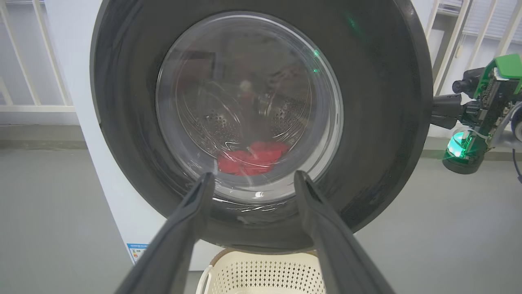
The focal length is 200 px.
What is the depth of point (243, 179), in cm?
44.3
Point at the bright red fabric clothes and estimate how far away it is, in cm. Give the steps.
Position in the image: (253, 157)
Opposite edges: (220, 170), (287, 148)
Size in the image = √((287 - 220)² + (170 - 148)²) = 71 px
Real size ≈ 15.9 cm
Depth = focal length · real size / size in the image = 200 · 15.9 / 71 = 44.8 cm
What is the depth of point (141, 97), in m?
0.331
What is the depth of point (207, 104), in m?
0.393
